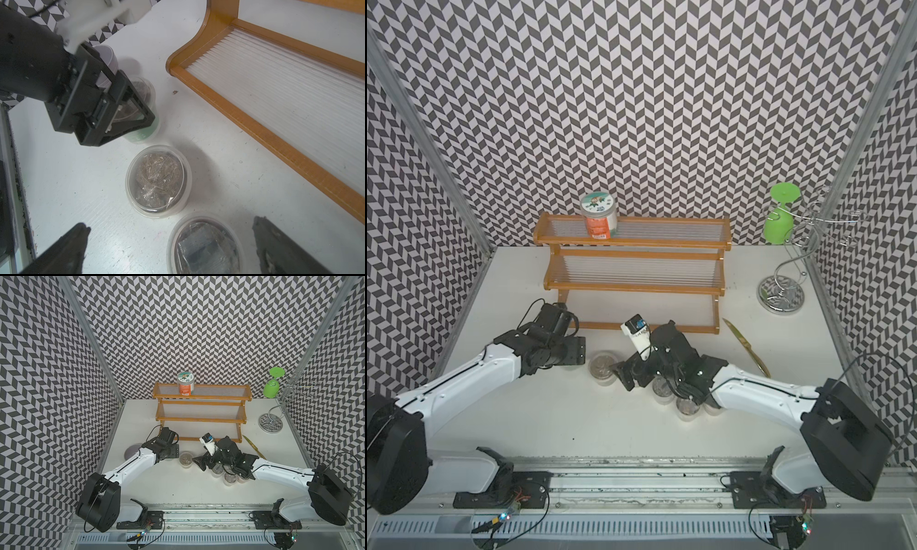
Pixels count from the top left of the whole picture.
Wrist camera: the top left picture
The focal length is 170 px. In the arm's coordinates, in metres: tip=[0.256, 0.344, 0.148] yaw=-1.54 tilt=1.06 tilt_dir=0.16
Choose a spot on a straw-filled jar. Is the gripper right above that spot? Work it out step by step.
Straw-filled jar: pixel (158, 181)
Going straight down, the gripper lands at: (181, 236)
Offset right in the picture ≈ -0.022 m
Offset up in the picture ≈ 0.051 m
Picture right, in the arm's axes = (cos(yaw), sin(yaw)) = (cos(-1.54), sin(-1.54)) = (0.031, -1.000)
Picture up, in the arm's axes = (-sin(yaw), cos(yaw)) = (1.000, 0.031)
Move = offset right · picture right + offset up · picture up = -0.022 · (0.031, -1.000) + 0.051 · (1.000, 0.031) = (0.050, 0.024) m
Target = tip + move = (0.256, 0.344) + (0.050, 0.024) = (0.306, 0.368) m
Distance to move = √(0.050² + 0.024²) = 0.055 m
Lined up (within 0.02 m)? 0.055 ≥ 0.02, so no
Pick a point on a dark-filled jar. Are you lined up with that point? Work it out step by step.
Dark-filled jar: pixel (205, 246)
Going straight down, the gripper lands at: (181, 236)
Offset right in the picture ≈ 0.021 m
Offset up in the picture ≈ -0.008 m
Picture right, in the arm's axes = (cos(yaw), sin(yaw)) = (cos(-1.54), sin(-1.54)) = (0.031, -1.000)
Picture up, in the arm's axes = (-sin(yaw), cos(yaw)) = (1.000, 0.031)
Move = offset right · picture right + offset up · picture up = 0.021 · (0.031, -1.000) + (-0.008) · (1.000, 0.031) = (-0.007, -0.021) m
Target = tip + move = (0.256, 0.344) + (-0.007, -0.021) = (0.249, 0.323) m
Distance to move = √((-0.007)² + (-0.021)²) = 0.022 m
Lined up (within 0.02 m)? 0.022 ≥ 0.02, so no
